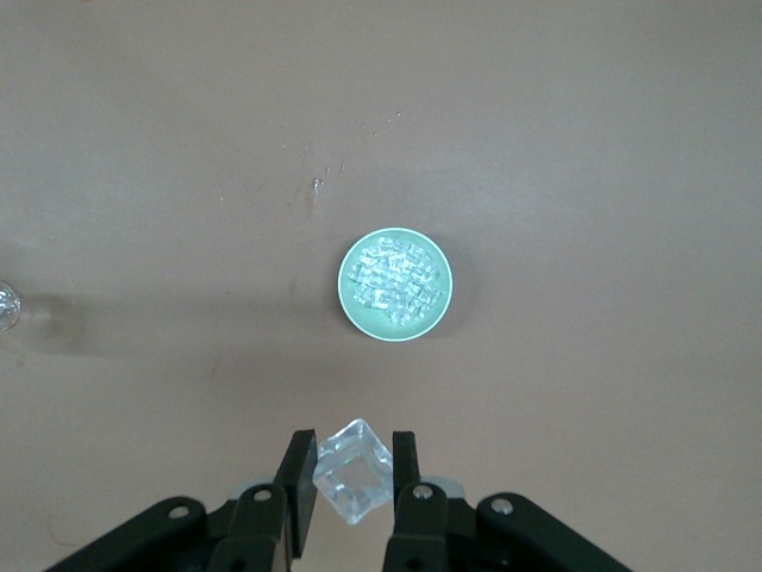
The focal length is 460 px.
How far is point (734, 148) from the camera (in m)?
0.563
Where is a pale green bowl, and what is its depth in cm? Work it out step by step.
Pixel: (374, 322)
Endpoints: (338, 284), (451, 284)
Size in pixels = 451 - 338 = 113 px
Real size: about 13.6 cm
Distance from the camera = focal length * real size / size in pixels = 460 * 13.6 / 113 = 55.4 cm
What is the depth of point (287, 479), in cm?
12.6
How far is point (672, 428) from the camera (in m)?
0.606
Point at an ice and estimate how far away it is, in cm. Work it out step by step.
Pixel: (353, 471)
Endpoints: (330, 437), (378, 505)
Size in pixels = sqrt((378 - 330)^2 + (505 - 437)^2) = 83 px
Real size: about 3.2 cm
Distance from the camera = focal length * real size / size in pixels = 460 * 3.2 / 83 = 17.7 cm
